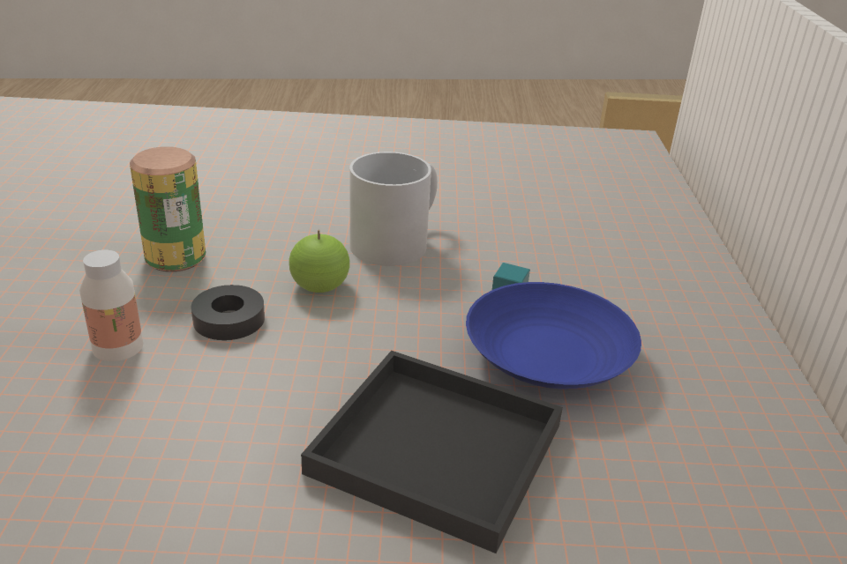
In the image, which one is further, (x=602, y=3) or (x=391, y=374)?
(x=602, y=3)

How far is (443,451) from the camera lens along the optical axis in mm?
663

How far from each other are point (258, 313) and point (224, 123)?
1.814ft

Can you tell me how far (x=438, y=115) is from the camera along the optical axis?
3343mm

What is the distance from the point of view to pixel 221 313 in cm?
78.6

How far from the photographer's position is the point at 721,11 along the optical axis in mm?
1142

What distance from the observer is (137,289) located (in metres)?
0.848

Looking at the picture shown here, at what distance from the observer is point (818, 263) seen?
0.834 metres

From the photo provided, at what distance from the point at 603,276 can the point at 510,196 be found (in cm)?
21.3

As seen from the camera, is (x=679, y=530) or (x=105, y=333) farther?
(x=105, y=333)

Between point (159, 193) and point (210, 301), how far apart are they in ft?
0.416

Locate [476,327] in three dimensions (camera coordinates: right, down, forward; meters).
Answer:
(0.052, 0.044, 0.782)

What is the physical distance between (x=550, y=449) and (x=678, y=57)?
3584mm

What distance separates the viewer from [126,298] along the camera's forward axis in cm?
72.3

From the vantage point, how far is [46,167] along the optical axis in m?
1.084

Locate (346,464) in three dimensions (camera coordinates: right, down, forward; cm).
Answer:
(-6.2, 14.6, 64.5)

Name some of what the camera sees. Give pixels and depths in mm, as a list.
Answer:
- bottle (110, 307): 716 mm

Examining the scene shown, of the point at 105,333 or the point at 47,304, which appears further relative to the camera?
the point at 47,304
